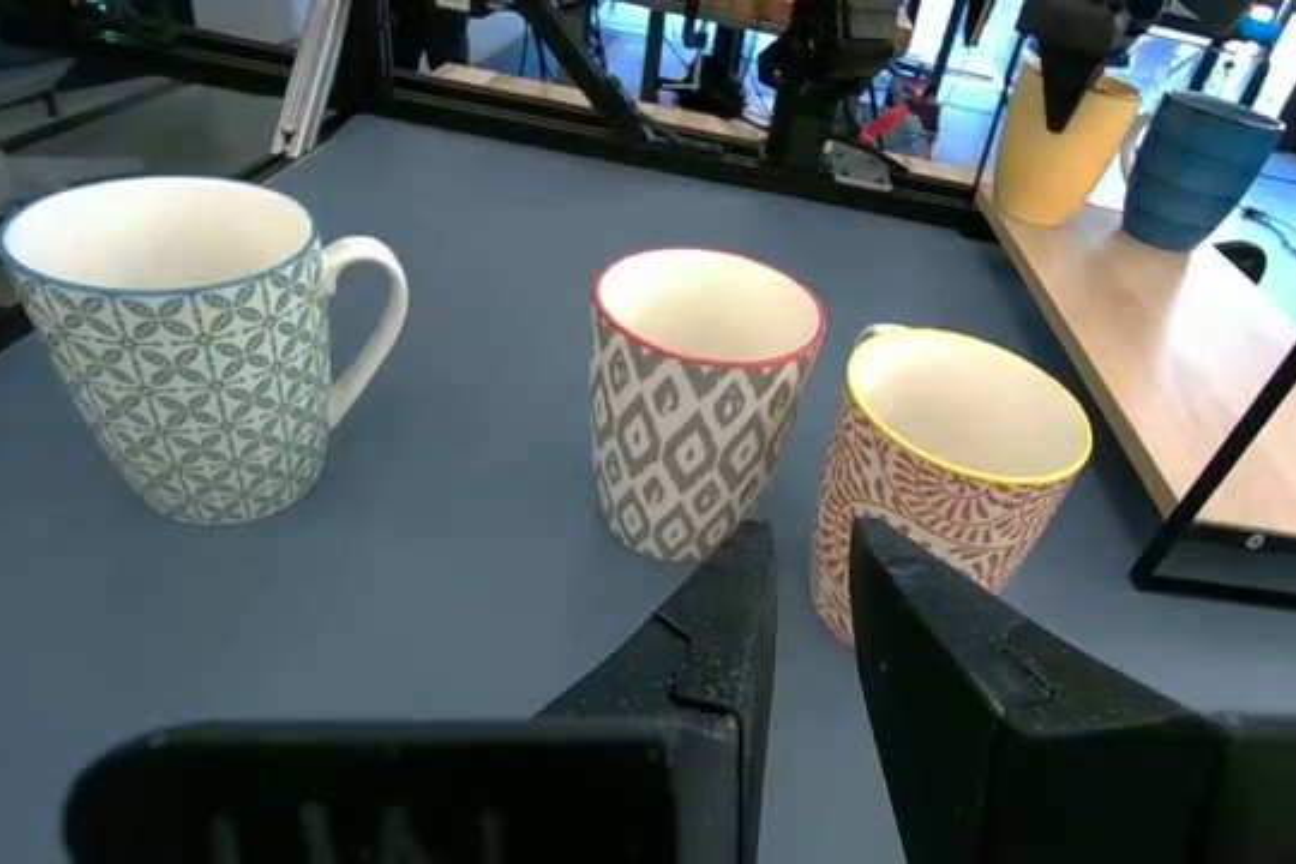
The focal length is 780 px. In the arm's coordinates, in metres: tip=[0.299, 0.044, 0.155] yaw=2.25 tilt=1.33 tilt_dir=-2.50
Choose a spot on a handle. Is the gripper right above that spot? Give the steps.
Handle: pixel (356, 250)
Where the gripper would land: below the picture
Offset right in the picture: about -0.146 m
Offset up in the picture: about 0.182 m
Picture right, in the arm's axes = (cos(yaw), sin(yaw)) = (cos(2.25), sin(2.25)) = (-0.628, 0.778)
Picture up, in the arm's axes = (-sin(yaw), cos(yaw)) = (-0.778, -0.628)
Move = offset right * picture right + offset up * picture up = -0.146 * (-0.628, 0.778) + 0.182 * (-0.778, -0.628) = (-0.050, -0.228) m
Goal = tip + move = (0.299, 0.044) + (-0.050, -0.228) = (0.249, -0.184) m
Length of the move = sqrt((-0.050)^2 + (-0.228)^2) = 0.233 m
Lined up (within 0.02 m)? 0.233 >= 0.02, so no
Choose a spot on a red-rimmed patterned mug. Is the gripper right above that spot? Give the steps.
Red-rimmed patterned mug: pixel (706, 322)
Where the gripper would land: below the picture
Offset right in the picture: about -0.021 m
Offset up in the picture: about 0.193 m
Picture right, in the arm's axes = (cos(yaw), sin(yaw)) = (cos(2.25), sin(2.25)) = (-0.628, 0.778)
Picture up, in the arm's axes = (-sin(yaw), cos(yaw)) = (-0.778, -0.628)
Move = offset right * picture right + offset up * picture up = -0.021 * (-0.628, 0.778) + 0.193 * (-0.778, -0.628) = (-0.137, -0.138) m
Goal = tip + move = (0.299, 0.044) + (-0.137, -0.138) = (0.162, -0.094) m
Length of the move = sqrt((-0.137)^2 + (-0.138)^2) = 0.194 m
Lined up (within 0.02 m)? 0.194 >= 0.02, so no
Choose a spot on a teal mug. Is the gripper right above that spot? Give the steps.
Teal mug: pixel (164, 322)
Where the gripper would land: below the picture
Offset right in the picture: about -0.176 m
Offset up in the picture: about 0.121 m
Picture right, in the arm's axes = (cos(yaw), sin(yaw)) = (cos(2.25), sin(2.25)) = (-0.628, 0.778)
Picture up, in the arm's axes = (-sin(yaw), cos(yaw)) = (-0.778, -0.628)
Move = offset right * picture right + offset up * picture up = -0.176 * (-0.628, 0.778) + 0.121 * (-0.778, -0.628) = (0.016, -0.213) m
Goal = tip + move = (0.299, 0.044) + (0.016, -0.213) = (0.315, -0.169) m
Length of the move = sqrt(0.016^2 + (-0.213)^2) = 0.214 m
Lined up (within 0.02 m)? 0.214 >= 0.02, so no
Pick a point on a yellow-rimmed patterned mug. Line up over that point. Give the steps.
Yellow-rimmed patterned mug: pixel (963, 435)
Where the gripper would land: below the picture
Offset right in the picture: about 0.076 m
Offset up in the picture: about 0.151 m
Picture right, in the arm's axes = (cos(yaw), sin(yaw)) = (cos(2.25), sin(2.25)) = (-0.628, 0.778)
Picture up, in the arm's axes = (-sin(yaw), cos(yaw)) = (-0.778, -0.628)
Move = offset right * picture right + offset up * picture up = 0.076 * (-0.628, 0.778) + 0.151 * (-0.778, -0.628) = (-0.165, -0.036) m
Goal = tip + move = (0.299, 0.044) + (-0.165, -0.036) = (0.134, 0.008) m
Length of the move = sqrt((-0.165)^2 + (-0.036)^2) = 0.169 m
Lined up to begin with (within 0.02 m)? 0.169 >= 0.02, so no
